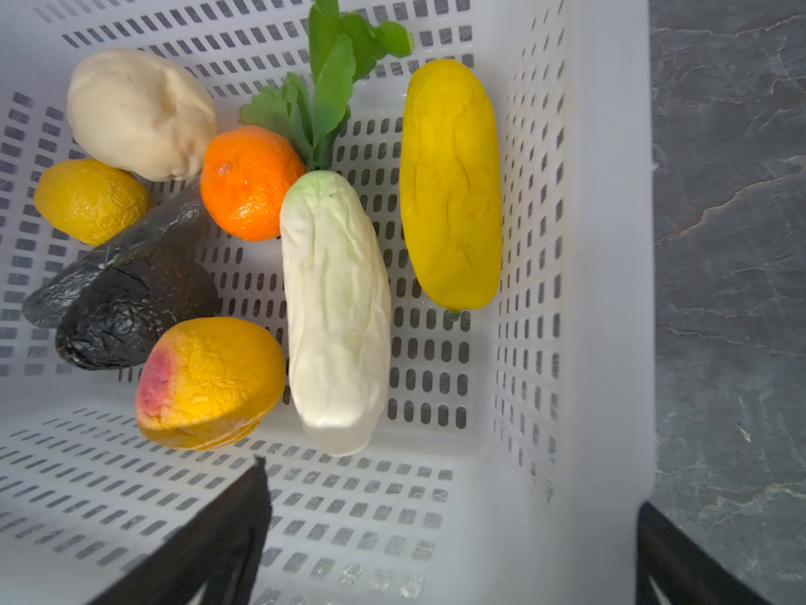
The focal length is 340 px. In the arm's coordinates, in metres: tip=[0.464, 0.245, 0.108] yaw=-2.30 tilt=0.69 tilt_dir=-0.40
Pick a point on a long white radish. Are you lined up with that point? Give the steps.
Long white radish: pixel (337, 314)
Where the gripper would land if lowered vertically: (466, 424)
Error right in the image: about -0.052 m
Error up in the image: about 0.051 m
Image right, in the arm's axes = (cos(yaw), sin(yaw)) = (cos(-2.30), sin(-2.30)) = (-0.666, -0.746)
Image up, in the arm's axes = (-sin(yaw), cos(yaw)) = (0.746, -0.666)
Move = error right * image right + error up * image up = -0.052 * (-0.666, -0.746) + 0.051 * (0.746, -0.666) = (0.073, 0.005) m
Target = tip + move = (0.464, 0.245) + (0.073, 0.005) = (0.537, 0.250) m
Length of the move = sqrt(0.073^2 + 0.005^2) = 0.073 m
Lined up (within 0.02 m)? 0.073 >= 0.02, so no
